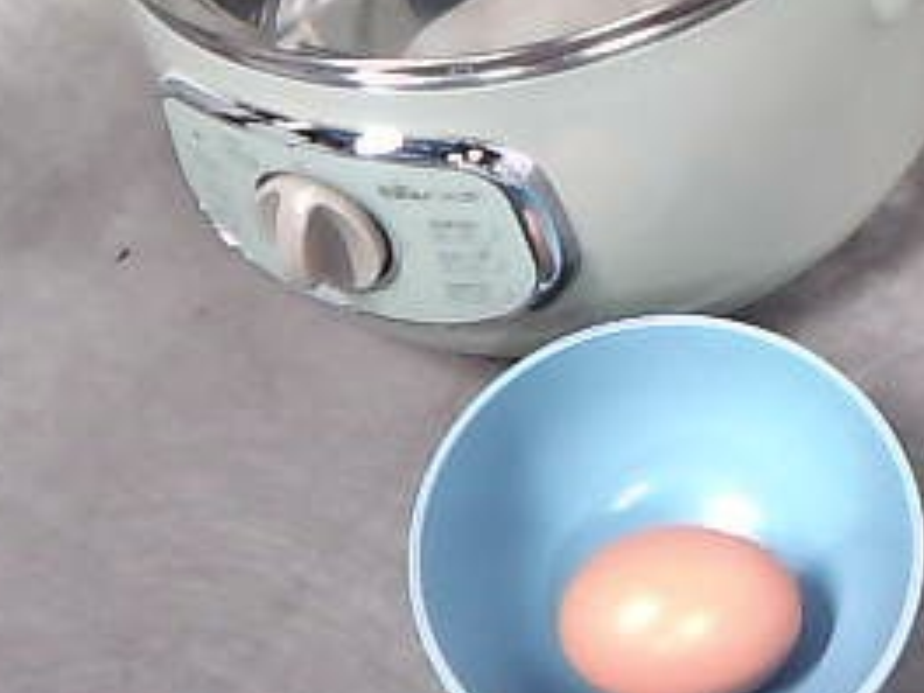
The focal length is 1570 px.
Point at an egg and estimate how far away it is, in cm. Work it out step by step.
Position in the image: (680, 614)
Edge pixels: (558, 617), (799, 617)
Apparent size = 799 - 558 = 241 px
Actual size ≈ 5.8 cm
Distance = focal length × actual size / apparent size = 1570 × 5.8 / 241 = 37.8 cm
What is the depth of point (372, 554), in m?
0.44
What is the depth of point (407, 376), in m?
0.48
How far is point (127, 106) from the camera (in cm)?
58.3
